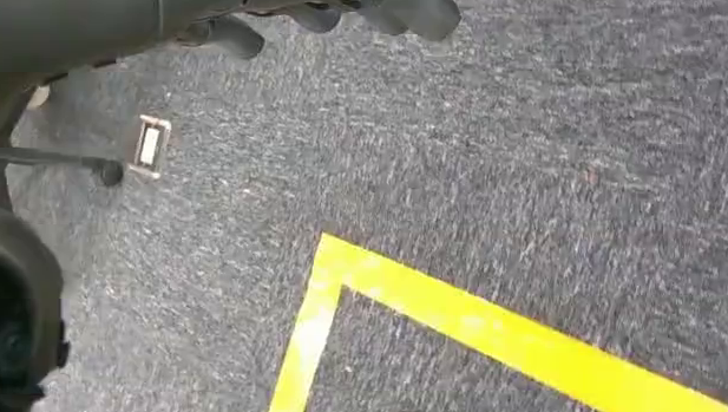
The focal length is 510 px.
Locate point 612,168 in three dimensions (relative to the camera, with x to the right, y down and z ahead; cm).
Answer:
(17.2, -2.7, 36.0)

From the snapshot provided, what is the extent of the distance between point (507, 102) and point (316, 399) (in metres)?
0.308

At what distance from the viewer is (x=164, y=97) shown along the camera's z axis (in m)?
0.622

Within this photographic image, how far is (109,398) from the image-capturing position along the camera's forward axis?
0.619 metres

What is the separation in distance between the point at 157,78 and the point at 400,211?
39.5cm

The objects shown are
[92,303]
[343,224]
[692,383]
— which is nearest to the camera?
[692,383]

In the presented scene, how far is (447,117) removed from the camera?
1.397 ft

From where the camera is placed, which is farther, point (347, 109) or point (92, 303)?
point (92, 303)

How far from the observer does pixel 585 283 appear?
1.187ft

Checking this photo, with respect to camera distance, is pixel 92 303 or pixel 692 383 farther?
pixel 92 303

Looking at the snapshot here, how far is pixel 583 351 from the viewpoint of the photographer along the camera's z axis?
1.177 feet

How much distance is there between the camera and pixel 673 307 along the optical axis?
1.100 feet

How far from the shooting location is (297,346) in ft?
1.574

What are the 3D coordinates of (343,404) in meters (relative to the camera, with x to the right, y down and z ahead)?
(-0.018, 0.174, 0.449)

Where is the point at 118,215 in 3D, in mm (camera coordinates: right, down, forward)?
(-324, 12, 647)

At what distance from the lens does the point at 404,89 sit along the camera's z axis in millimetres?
448

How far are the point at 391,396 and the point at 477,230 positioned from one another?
0.155 meters

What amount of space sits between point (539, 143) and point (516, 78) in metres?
0.056

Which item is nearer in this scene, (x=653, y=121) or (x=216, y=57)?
(x=653, y=121)

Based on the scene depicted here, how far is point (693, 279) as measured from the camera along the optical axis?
13.04 inches

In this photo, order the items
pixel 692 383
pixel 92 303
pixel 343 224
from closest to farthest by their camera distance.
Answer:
pixel 692 383, pixel 343 224, pixel 92 303

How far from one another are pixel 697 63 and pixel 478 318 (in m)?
0.230

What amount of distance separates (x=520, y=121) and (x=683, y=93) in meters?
0.105
